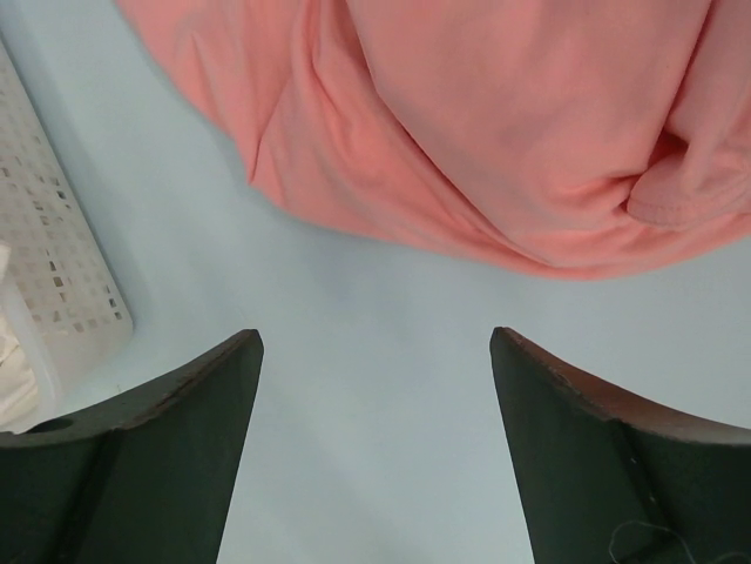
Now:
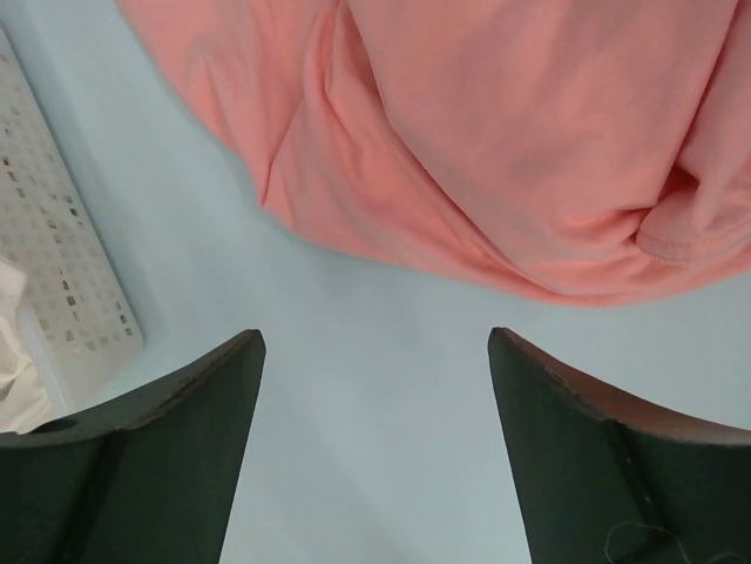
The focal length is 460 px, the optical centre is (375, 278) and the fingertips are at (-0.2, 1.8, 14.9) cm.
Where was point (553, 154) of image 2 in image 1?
[542, 120]
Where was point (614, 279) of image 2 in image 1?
[606, 249]
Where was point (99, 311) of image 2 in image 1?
[87, 294]
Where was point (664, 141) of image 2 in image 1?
[653, 104]
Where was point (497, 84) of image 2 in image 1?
[485, 50]
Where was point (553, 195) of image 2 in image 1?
[543, 161]
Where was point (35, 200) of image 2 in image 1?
[21, 180]
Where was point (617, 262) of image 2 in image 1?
[609, 232]
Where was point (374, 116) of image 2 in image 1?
[363, 89]
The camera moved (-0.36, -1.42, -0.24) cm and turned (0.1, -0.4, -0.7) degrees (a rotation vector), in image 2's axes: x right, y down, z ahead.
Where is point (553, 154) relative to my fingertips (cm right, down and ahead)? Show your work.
In image 1: (542, 120)
Lens distortion: small
Without the rotation = (542, 120) rotated by (-0.1, 0.4, 0.7) degrees = (547, 123)
Parallax in y = 123 − 154 = -31 px
Pixels from centre = 123 − 278 = -155 px
Depth = (focal length × move down − pixels from centre × move ahead) ÷ parallax = (460 × (-1.42) − (-155) × (-0.24)) ÷ (-31) = (-653.2 − 37.2) ÷ (-31) = -690.4 ÷ (-31) = 22.3 cm
Right of the camera = (x − centre x) × depth ÷ focal length = (553 − 375) × 22.3 ÷ 460 = 8.6 cm
Down from the camera = (y − centre y) × depth ÷ focal length = (154 − 278) × 22.3 ÷ 460 = -6.0 cm
Offset = (right, down, depth) − fingertips = (8.6, -6.0, 22.3) − (-0.2, 1.8, 14.9) = (8.8, -7.8, 7.4) cm
Between the fingers? no
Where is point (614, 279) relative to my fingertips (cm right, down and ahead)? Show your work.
In image 1: (606, 249)
Lens distortion: small
Without the rotation = (606, 249) rotated by (-0.1, 0.4, 0.7) degrees = (610, 253)
Parallax in y = 253 − 279 = -26 px
Pixels from centre = 253 − 278 = -25 px
Depth = (focal length × move down − pixels from centre × move ahead) ÷ parallax = (460 × (-1.42) − (-25) × (-0.24)) ÷ (-26) = (-653.2 − 6) ÷ (-26) = -659.2 ÷ (-26) = 25.4 cm
Right of the camera ≈ 13.4 cm
Down from the camera ≈ 0.1 cm
Offset = (right, down, depth) − fingertips = (13.4, 0.1, 25.4) − (-0.2, 1.8, 14.9) = (13.6, -1.7, 10.5) cm
Between the fingers? no
